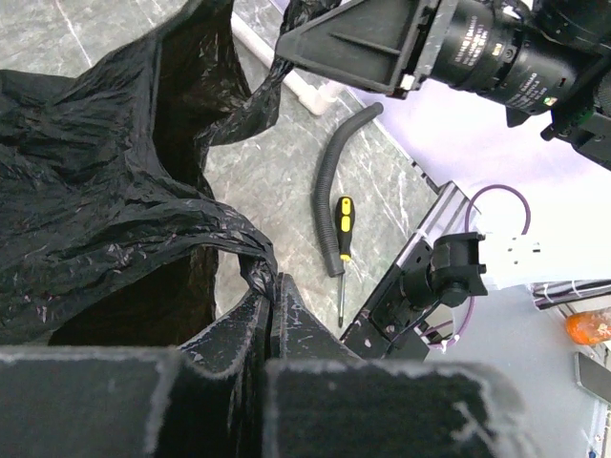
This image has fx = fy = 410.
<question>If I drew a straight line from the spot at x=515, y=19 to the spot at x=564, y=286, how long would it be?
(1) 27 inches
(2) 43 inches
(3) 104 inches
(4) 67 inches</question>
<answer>1</answer>
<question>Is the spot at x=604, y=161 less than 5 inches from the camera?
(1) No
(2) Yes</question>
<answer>1</answer>
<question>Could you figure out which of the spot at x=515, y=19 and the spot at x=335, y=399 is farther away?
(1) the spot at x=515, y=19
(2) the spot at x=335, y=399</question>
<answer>1</answer>
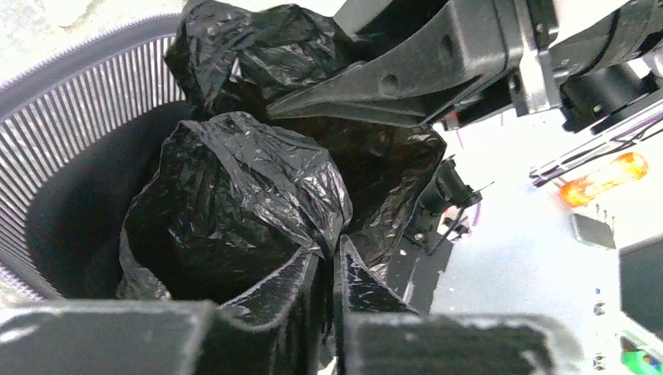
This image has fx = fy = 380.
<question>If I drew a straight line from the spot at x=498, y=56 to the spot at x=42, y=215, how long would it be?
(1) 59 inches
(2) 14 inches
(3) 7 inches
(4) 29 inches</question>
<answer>2</answer>
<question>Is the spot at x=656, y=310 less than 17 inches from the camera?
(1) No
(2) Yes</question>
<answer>1</answer>
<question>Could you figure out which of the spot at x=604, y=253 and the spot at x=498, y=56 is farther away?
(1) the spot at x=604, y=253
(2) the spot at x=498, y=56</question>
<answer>1</answer>
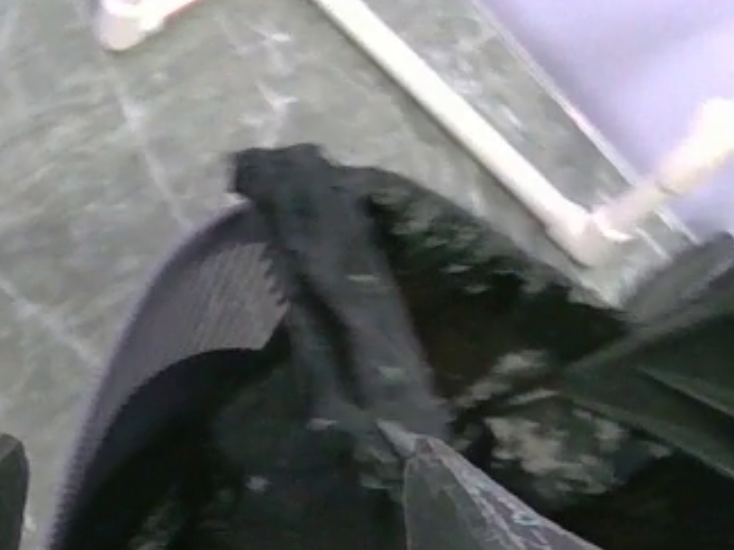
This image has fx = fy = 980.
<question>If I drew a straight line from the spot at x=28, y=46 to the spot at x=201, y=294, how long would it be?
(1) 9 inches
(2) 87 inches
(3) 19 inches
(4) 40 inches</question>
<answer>3</answer>
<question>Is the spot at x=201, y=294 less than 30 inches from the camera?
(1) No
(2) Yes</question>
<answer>2</answer>
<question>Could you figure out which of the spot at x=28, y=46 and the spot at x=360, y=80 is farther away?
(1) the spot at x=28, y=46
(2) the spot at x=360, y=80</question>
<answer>2</answer>
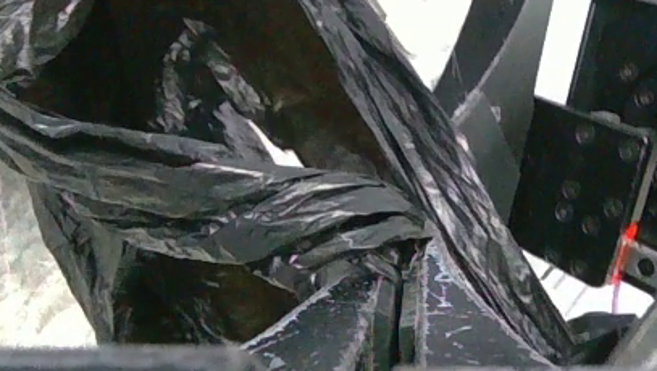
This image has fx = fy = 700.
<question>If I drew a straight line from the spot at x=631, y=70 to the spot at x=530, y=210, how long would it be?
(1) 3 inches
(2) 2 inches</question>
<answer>2</answer>
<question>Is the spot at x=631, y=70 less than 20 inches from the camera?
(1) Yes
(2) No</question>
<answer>1</answer>
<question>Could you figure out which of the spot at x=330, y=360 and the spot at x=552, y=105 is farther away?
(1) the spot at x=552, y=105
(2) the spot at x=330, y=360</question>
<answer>1</answer>
